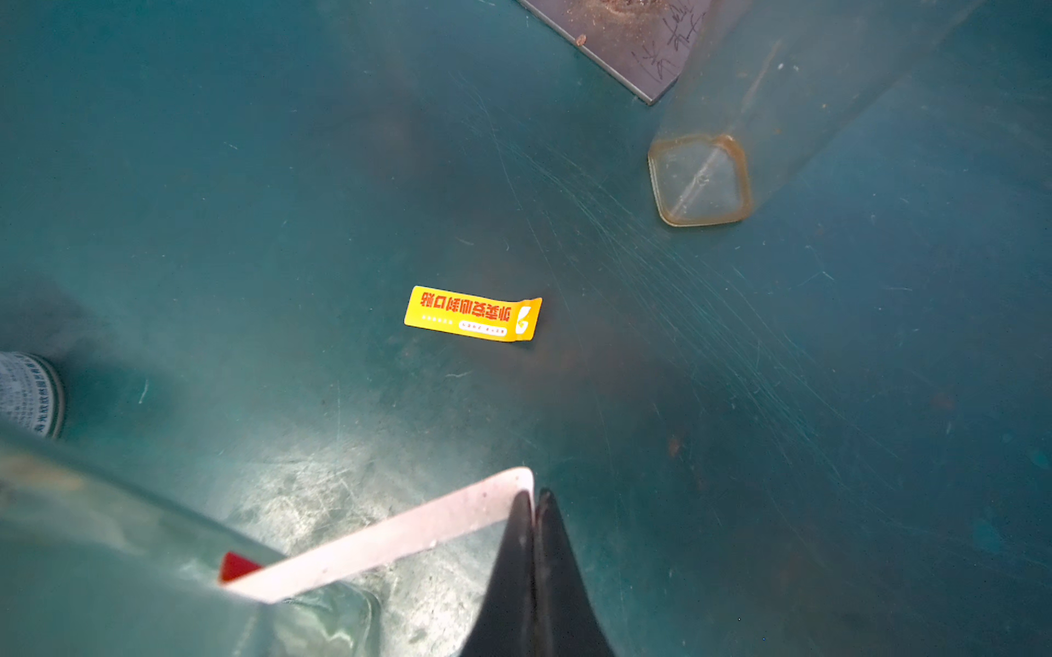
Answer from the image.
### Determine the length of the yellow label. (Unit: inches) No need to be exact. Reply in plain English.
The estimate for the length of the yellow label is 3 inches.

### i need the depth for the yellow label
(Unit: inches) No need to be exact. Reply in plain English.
The yellow label appears at a camera distance of 8 inches.

